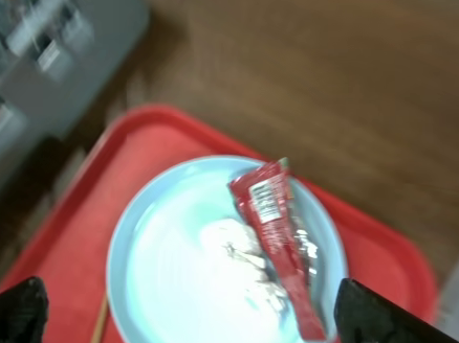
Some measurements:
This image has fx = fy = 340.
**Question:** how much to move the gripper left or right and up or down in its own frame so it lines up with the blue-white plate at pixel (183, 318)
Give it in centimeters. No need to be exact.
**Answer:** Left: 1 centimeter; down: 15 centimeters

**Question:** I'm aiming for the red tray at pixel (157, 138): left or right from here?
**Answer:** Left

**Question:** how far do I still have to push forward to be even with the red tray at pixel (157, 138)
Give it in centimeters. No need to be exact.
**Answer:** 23 centimeters

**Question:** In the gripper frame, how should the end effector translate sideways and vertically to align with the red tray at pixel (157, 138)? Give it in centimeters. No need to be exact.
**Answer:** Left: 3 centimeters, down: 4 centimeters

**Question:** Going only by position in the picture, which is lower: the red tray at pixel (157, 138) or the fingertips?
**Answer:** The fingertips

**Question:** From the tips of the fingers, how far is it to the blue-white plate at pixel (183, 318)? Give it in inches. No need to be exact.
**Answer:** 8 inches

